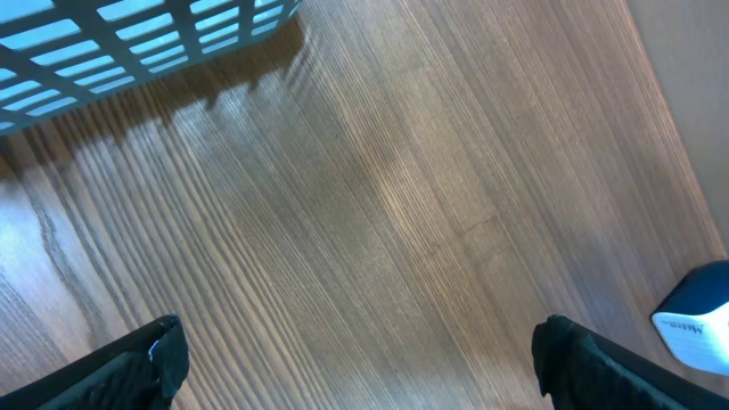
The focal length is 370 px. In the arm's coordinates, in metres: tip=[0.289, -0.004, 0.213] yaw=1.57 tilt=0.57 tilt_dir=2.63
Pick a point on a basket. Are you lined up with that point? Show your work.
Basket: at (82, 50)
Where the gripper would land: (281, 254)
Offset right in the picture ~ -0.106 m
Offset up in the picture ~ 0.110 m
Picture right, in the arm's axes = (cos(yaw), sin(yaw)) = (cos(1.57), sin(1.57)) = (0.001, 1.000)
Picture up, in the arm's axes = (-sin(yaw), cos(yaw)) = (-1.000, 0.001)
Move = offset right * picture right + offset up * picture up = -0.106 * (0.001, 1.000) + 0.110 * (-1.000, 0.001) = (-0.110, -0.106) m
Target = tip + move = (0.289, -0.004) + (-0.110, -0.106) = (0.179, -0.110) m
Length of the move = sqrt((-0.110)**2 + (-0.106)**2) = 0.153 m
Lined up (within 0.02 m)? 0.153 >= 0.02, so no
